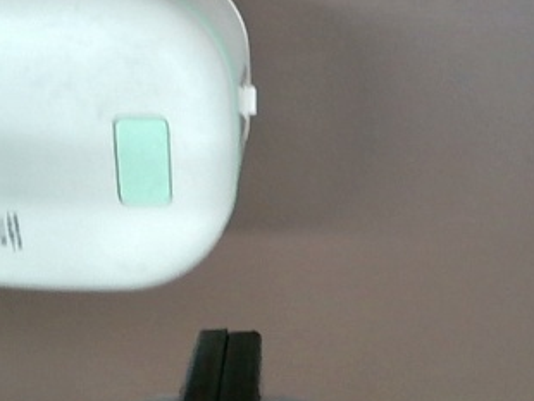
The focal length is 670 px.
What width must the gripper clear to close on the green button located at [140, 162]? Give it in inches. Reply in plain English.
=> A grasp on the green button located at [140, 162] requires a jaw opening of about 1.0 inches.
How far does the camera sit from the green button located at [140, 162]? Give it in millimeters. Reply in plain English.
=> The estimated depth of the green button located at [140, 162] from the camera is 313 millimeters.
